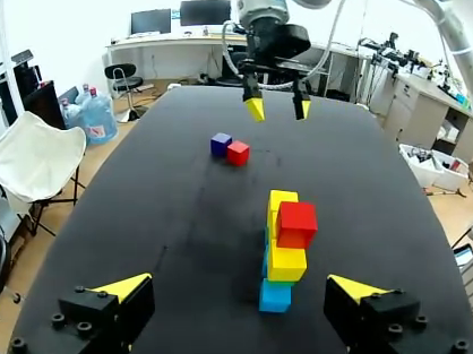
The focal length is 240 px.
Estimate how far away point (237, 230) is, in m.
0.33
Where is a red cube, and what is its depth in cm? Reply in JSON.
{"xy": [297, 215], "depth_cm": 20.2}
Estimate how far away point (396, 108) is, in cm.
171.9
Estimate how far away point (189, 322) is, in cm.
23.4
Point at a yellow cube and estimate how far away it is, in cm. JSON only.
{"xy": [286, 262], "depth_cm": 19.8}
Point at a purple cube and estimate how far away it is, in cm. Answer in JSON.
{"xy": [221, 140], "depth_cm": 44.0}
